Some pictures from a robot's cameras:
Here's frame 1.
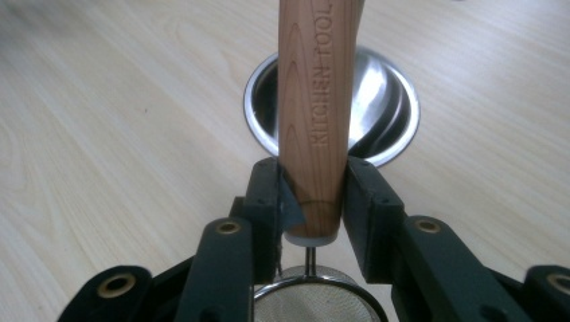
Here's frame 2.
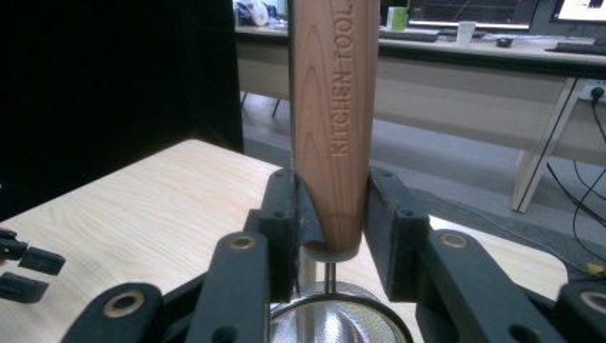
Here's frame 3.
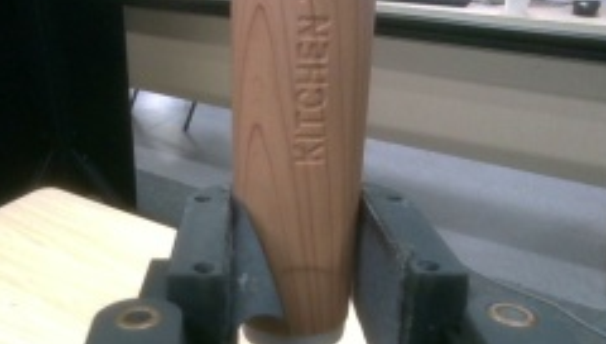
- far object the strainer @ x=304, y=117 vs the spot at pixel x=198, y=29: The spot at pixel x=198, y=29
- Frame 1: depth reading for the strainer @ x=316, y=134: 3.5 in
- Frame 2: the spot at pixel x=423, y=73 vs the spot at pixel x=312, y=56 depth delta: 45.8 in
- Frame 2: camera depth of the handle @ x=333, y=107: 3.3 in
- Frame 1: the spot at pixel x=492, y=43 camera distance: 11.2 in
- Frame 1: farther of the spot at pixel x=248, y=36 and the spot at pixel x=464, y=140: The spot at pixel x=248, y=36
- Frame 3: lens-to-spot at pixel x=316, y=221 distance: 3.6 in
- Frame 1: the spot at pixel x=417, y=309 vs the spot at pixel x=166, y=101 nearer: The spot at pixel x=417, y=309
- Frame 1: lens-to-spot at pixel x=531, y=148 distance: 8.9 in
